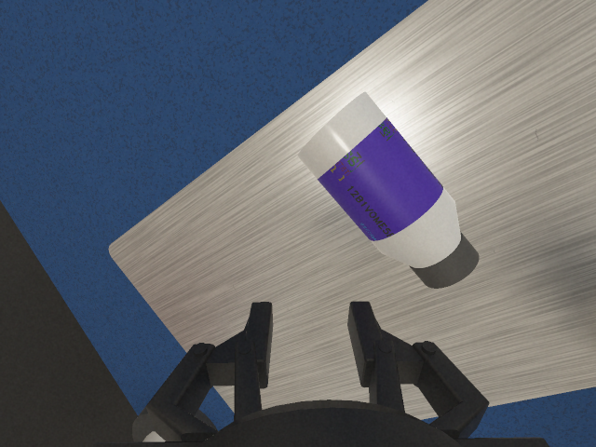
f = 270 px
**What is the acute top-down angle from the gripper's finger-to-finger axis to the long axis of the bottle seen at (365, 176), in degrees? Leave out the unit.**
47

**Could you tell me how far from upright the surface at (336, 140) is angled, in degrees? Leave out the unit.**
89

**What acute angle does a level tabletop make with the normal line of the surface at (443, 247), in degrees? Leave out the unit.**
60

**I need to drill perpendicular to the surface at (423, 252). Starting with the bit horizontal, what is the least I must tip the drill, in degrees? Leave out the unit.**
64

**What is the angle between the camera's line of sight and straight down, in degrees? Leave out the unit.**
24

